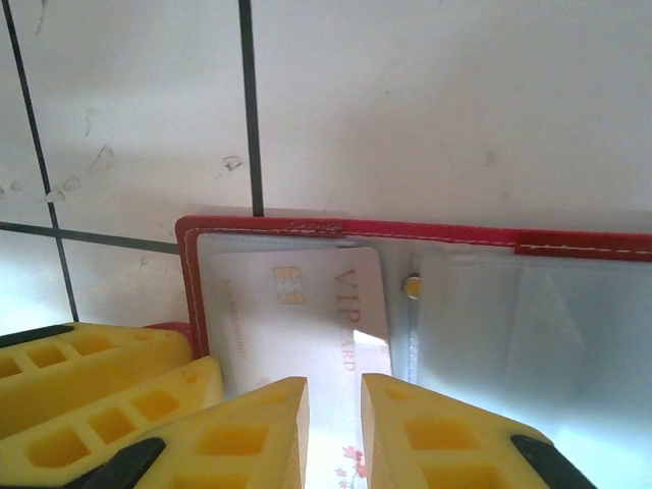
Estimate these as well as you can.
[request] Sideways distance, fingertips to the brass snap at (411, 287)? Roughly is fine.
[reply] Right 2 cm
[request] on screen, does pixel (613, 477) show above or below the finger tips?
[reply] Below
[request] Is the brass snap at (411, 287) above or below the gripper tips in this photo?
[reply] Above
